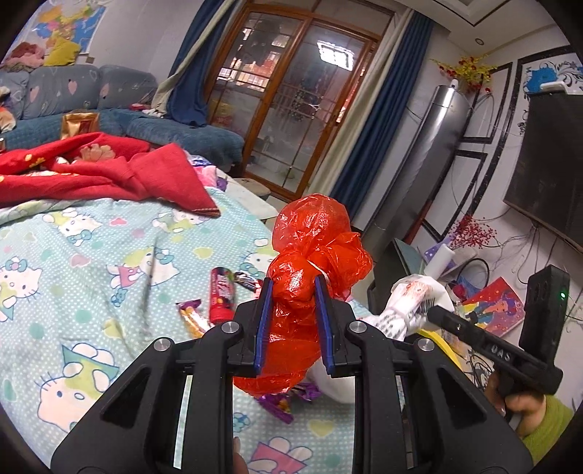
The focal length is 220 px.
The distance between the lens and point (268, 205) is 100.9 centimeters.
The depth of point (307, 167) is 237.0 centimeters.
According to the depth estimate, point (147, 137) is 142.7 centimeters from the camera.
